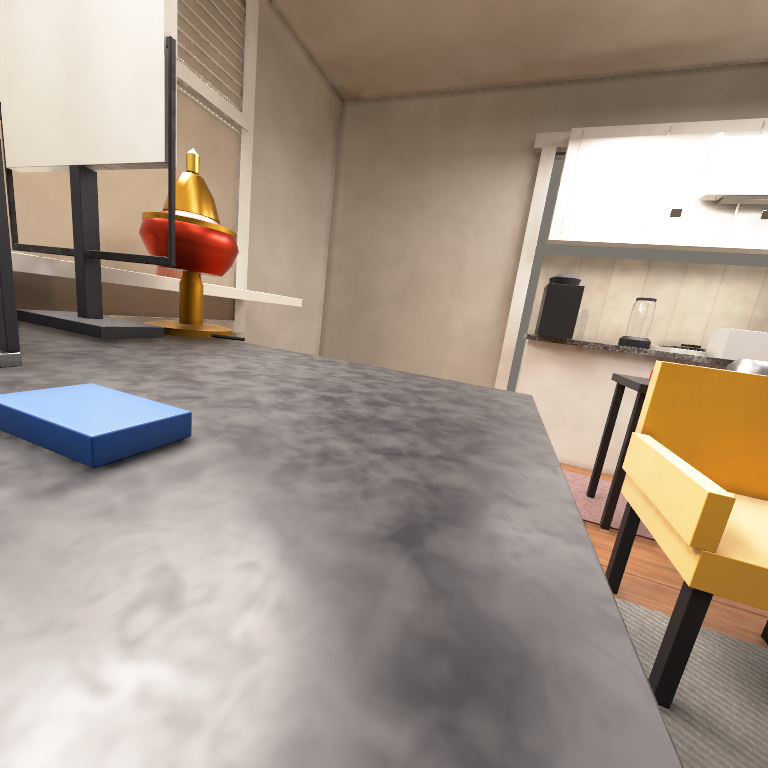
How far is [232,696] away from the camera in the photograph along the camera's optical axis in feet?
0.415

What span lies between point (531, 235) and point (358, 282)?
5.110 feet

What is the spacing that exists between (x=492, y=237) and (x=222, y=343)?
8.166 feet

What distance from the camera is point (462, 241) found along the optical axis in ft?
9.367

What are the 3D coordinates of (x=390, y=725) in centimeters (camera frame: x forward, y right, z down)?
(12.4, 0.2, 12.8)

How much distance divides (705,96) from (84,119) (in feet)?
11.294

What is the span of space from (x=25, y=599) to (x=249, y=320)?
8.321 feet

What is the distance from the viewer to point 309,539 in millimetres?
217

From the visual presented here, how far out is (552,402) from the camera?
246.6cm

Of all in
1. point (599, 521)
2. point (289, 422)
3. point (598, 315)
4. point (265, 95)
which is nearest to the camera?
point (289, 422)

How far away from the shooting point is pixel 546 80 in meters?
2.472

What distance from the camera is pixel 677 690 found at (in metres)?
0.902

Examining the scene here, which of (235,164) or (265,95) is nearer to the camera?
(235,164)

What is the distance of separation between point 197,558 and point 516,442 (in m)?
0.403

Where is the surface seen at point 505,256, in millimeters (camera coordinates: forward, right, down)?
(2757, 1014, -1064)

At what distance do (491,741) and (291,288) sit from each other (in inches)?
119.29

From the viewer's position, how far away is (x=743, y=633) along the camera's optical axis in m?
1.144

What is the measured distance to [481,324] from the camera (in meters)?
2.900

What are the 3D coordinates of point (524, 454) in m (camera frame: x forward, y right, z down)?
(0.423, 0.180, 0.090)

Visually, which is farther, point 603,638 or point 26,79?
point 26,79

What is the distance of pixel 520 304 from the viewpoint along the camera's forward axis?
2.698 metres

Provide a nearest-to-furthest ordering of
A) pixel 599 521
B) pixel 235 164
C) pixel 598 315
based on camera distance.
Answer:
pixel 599 521 < pixel 235 164 < pixel 598 315
